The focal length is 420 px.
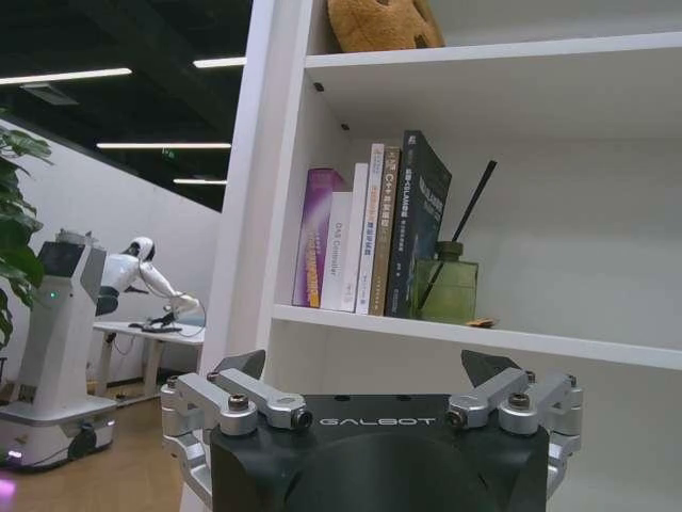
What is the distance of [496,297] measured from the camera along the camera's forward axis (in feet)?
2.287

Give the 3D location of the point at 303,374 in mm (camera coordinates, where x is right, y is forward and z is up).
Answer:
(-61, 667, -179)

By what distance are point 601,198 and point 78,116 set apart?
812.1 centimetres

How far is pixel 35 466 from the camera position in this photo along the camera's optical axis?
7.390 feet

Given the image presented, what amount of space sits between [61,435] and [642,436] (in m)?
2.758

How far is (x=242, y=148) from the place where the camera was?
87.4cm

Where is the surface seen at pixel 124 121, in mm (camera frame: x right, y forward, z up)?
(-3487, 6678, 2262)

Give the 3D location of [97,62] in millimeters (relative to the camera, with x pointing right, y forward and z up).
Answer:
(-2922, 4979, 2391)

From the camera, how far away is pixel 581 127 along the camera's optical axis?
64.9 cm

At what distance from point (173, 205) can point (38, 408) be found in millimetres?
2998

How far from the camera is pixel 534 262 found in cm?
68.7

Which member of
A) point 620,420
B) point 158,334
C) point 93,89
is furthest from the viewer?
point 93,89

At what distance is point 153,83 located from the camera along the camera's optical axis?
577.3 cm

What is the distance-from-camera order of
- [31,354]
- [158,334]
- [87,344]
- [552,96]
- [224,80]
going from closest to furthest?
[552,96] < [31,354] < [87,344] < [158,334] < [224,80]

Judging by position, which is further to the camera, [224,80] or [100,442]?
[224,80]

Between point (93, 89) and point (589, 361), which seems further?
point (93, 89)

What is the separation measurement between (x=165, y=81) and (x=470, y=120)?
17.713ft

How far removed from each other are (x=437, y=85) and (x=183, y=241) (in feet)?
16.065

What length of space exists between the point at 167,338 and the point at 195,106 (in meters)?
3.718

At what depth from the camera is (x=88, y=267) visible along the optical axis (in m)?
2.465

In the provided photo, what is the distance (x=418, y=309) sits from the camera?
609 mm

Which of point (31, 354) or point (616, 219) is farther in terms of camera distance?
point (31, 354)

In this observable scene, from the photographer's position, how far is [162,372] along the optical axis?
4493mm
